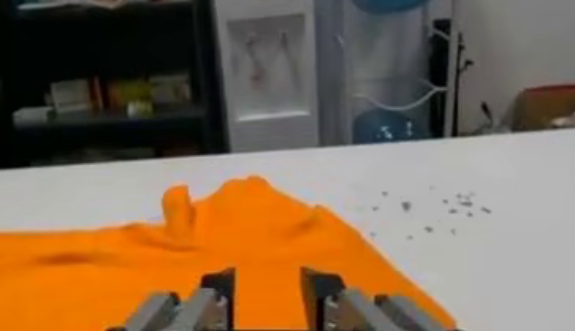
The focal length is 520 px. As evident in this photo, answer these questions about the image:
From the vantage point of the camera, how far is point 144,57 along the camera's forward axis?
188.1cm

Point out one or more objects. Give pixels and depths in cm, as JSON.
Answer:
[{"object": "shirt", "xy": [35, 309], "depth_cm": 38.4}]

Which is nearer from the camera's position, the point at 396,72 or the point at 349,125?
the point at 349,125

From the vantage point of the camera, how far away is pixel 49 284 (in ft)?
1.35

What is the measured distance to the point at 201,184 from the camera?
22.22 inches

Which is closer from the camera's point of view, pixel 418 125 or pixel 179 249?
pixel 179 249

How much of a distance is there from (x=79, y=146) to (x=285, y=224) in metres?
1.72

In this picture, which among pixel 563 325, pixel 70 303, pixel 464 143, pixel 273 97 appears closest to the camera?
pixel 563 325

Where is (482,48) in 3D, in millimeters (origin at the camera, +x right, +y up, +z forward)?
(735, 446, 2027)

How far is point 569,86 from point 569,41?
17.2 centimetres

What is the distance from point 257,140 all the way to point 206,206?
1.21 meters

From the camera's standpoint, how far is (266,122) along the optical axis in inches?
66.89

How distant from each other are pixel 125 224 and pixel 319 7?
1.43 meters

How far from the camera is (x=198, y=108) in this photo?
1797mm

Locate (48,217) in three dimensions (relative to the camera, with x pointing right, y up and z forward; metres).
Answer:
(-0.246, -0.054, 0.514)

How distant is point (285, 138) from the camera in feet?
5.67

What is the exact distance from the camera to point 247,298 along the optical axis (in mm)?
388

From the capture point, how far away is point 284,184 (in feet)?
1.82
